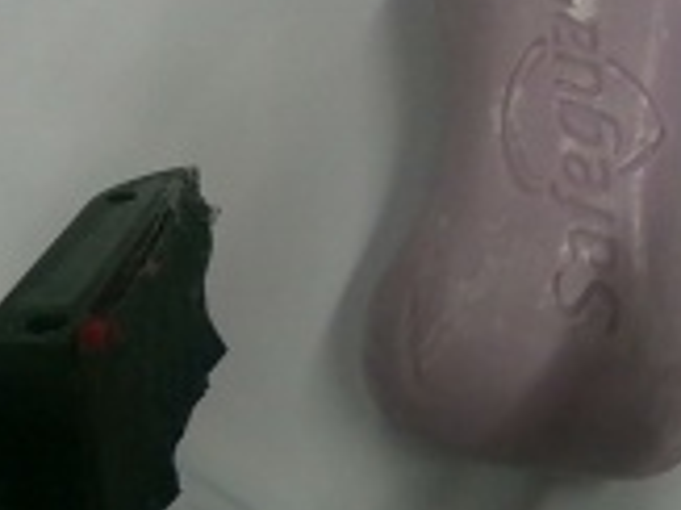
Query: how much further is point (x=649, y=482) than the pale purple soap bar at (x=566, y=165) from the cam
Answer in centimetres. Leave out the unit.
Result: 2.1
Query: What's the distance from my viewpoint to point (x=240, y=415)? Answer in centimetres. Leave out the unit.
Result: 15.6
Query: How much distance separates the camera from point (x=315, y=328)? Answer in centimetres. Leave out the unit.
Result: 15.7
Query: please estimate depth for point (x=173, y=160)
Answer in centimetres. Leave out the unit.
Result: 16.7
